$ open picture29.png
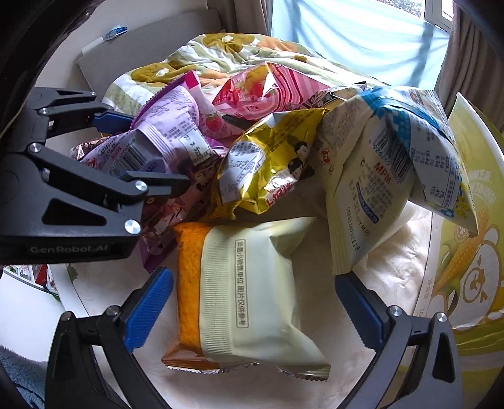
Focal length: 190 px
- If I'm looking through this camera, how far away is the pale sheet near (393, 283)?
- ~0.105 metres.
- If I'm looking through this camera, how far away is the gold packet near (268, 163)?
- ~0.115 metres.
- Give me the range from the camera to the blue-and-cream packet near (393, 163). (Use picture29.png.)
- ~0.064 metres.
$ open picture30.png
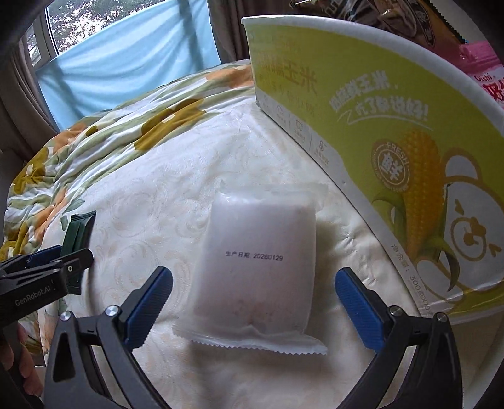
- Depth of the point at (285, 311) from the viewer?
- ~0.078 metres.
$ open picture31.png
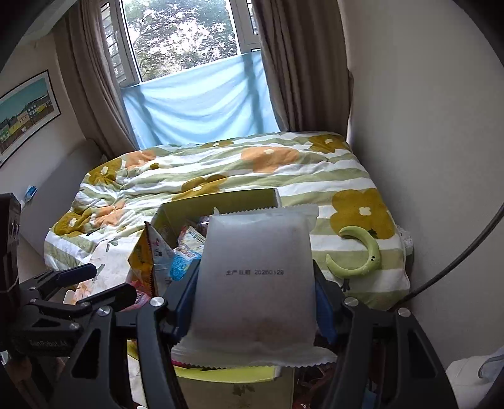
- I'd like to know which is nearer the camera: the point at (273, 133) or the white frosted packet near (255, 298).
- The white frosted packet near (255, 298).
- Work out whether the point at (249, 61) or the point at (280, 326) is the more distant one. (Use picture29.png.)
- The point at (249, 61).
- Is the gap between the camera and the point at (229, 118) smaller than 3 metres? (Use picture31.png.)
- Yes.
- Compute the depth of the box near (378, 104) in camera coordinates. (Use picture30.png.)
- ~0.061 metres.
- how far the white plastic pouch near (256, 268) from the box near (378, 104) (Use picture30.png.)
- ~0.094 metres.
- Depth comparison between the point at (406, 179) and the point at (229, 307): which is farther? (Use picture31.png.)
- The point at (406, 179).
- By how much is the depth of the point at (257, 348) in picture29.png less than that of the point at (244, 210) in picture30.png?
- 0.031 metres.
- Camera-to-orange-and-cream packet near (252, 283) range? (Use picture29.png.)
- ~0.090 metres.
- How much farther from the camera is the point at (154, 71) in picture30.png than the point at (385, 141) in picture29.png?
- 0.765 metres.
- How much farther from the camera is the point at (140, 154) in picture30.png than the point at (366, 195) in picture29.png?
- 0.377 metres.
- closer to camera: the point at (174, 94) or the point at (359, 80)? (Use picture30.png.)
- The point at (359, 80).
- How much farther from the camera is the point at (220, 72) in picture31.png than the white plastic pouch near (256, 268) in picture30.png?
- 0.968 metres.
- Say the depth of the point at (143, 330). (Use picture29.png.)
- ~0.064 metres.
